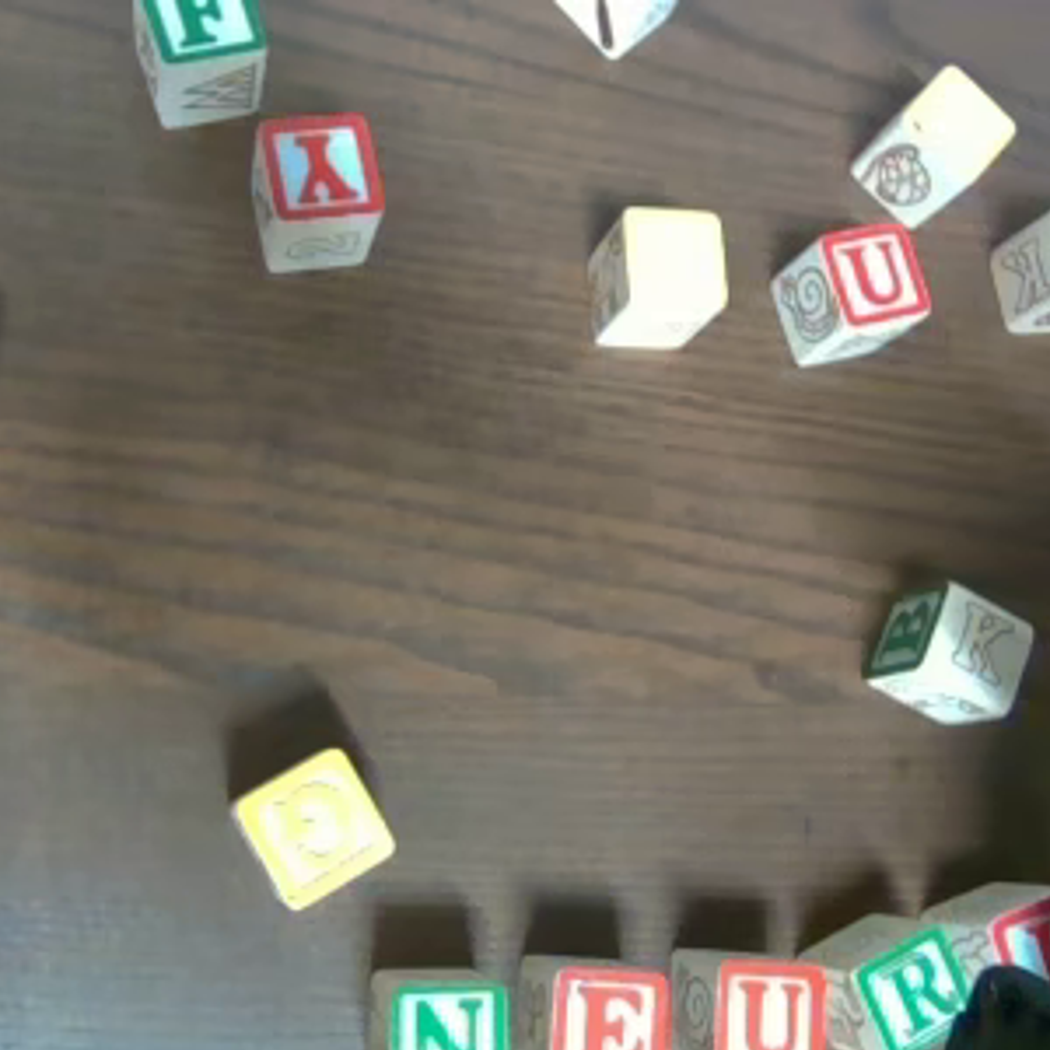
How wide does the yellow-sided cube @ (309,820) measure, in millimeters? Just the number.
30
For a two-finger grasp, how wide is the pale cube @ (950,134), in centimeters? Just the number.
2.9
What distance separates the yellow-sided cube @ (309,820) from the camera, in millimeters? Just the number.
279
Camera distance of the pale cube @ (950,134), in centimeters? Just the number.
34.8
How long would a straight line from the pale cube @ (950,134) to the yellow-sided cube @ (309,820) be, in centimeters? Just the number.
28.6
